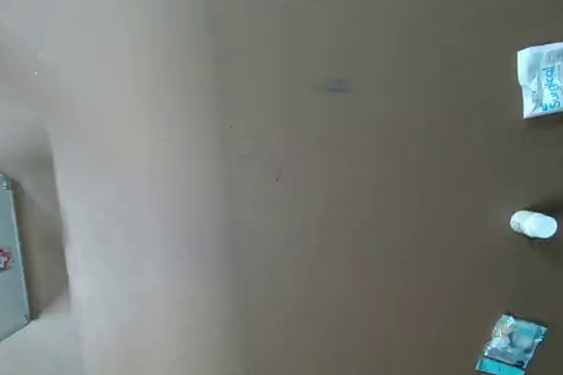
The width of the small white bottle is 3.3 cm.
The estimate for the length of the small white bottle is 6.2 cm.
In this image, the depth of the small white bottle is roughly 54.2 cm.
